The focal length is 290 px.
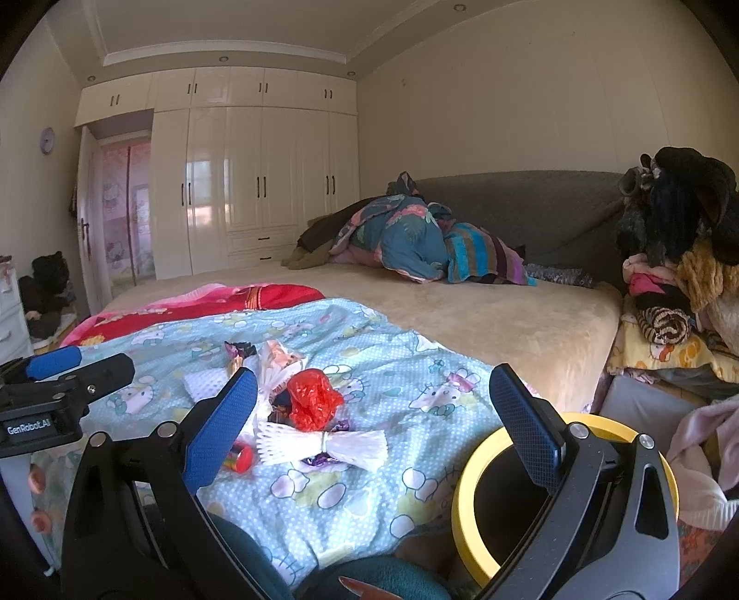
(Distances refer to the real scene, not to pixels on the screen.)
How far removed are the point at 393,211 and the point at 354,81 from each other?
8.930 feet

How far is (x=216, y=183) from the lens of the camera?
2377mm

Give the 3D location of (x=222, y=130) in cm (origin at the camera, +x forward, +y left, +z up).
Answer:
(225.6, 148.6, 165.4)

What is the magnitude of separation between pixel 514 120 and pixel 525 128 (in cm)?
11.0

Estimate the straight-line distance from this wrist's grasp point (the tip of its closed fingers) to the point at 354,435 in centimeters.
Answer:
18.9

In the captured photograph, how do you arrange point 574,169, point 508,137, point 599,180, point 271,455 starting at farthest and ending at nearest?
point 508,137, point 574,169, point 599,180, point 271,455

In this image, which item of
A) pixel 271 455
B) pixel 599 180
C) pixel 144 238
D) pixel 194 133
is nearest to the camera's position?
pixel 271 455

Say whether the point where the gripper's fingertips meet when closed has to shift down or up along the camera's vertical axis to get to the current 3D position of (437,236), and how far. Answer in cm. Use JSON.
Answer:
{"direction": "up", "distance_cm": 28.9}

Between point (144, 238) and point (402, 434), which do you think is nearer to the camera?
point (402, 434)

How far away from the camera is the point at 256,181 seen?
2.60 metres

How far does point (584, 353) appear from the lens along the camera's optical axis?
542 millimetres

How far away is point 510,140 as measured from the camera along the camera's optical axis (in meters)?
1.61

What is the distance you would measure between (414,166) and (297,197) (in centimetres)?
127.8

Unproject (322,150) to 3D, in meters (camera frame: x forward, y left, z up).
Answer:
(2.922, 0.535, 1.632)

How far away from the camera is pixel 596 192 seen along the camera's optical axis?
1080 millimetres

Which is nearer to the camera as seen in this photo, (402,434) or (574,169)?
(402,434)

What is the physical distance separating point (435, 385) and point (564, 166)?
1714 mm

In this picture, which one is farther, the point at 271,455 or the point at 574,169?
the point at 574,169

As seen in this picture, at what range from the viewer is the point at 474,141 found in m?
1.87

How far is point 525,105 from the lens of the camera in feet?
4.67

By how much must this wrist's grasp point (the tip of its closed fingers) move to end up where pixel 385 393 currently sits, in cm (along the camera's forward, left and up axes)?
(28.5, -2.3, -11.4)

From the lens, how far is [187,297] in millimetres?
904

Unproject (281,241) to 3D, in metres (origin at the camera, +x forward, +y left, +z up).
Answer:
(2.906, 0.934, 0.560)

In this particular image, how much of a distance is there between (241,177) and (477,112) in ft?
7.45

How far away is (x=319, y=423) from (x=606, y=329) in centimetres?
88.1

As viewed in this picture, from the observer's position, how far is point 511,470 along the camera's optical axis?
0.25 metres

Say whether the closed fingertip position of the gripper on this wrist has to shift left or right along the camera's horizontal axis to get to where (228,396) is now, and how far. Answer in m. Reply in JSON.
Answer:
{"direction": "left", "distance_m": 0.052}
